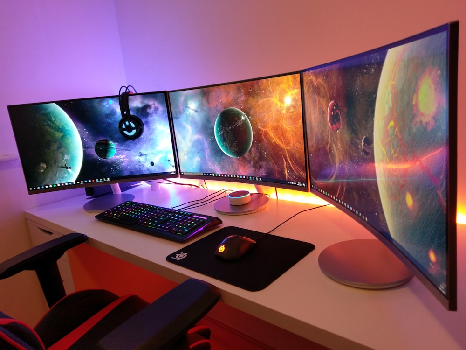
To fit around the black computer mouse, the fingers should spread 61 mm.
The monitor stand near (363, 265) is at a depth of 963 mm.
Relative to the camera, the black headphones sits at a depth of 1569 mm.
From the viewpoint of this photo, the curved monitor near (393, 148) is 820 mm away.
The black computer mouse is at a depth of 1084 mm.
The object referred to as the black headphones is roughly 200 mm long.
